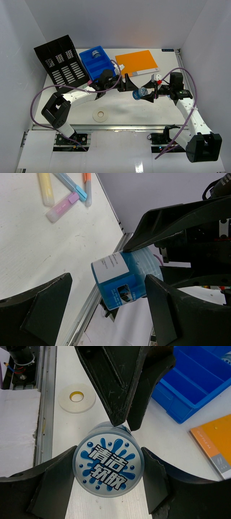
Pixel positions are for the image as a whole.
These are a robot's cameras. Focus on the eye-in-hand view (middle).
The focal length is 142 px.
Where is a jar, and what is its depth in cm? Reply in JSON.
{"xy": [121, 281], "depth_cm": 14.9}
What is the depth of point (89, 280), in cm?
40.2
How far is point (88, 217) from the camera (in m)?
0.42
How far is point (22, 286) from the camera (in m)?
0.25
